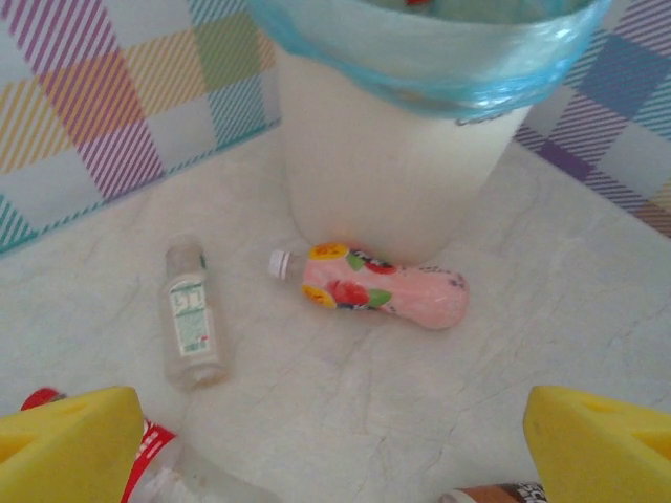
Prompt: depth from camera for the spot at [598, 117]
Give it in inches.
Response: 24.1

Prompt: depth from camera for the spot at [219, 300]
Give it in inches.
Response: 18.0

Prompt: depth from camera for the spot at [612, 339]
Give it in inches.
Response: 18.1

Prompt: depth from camera for the spot at [408, 486]
Give it in inches.
Response: 14.2

